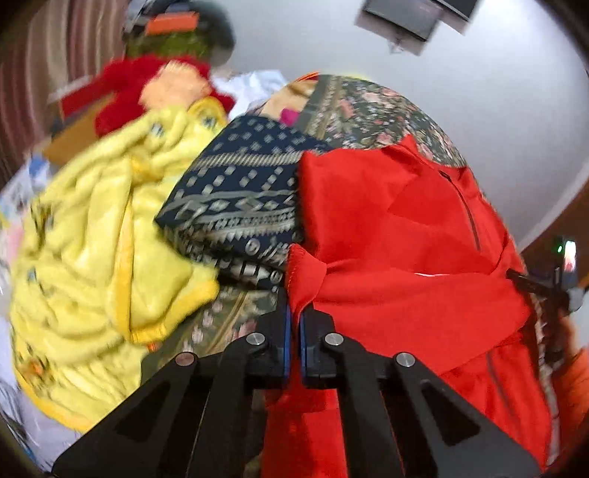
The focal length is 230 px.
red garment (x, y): <399, 227>
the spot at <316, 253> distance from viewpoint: 7.5 inches.
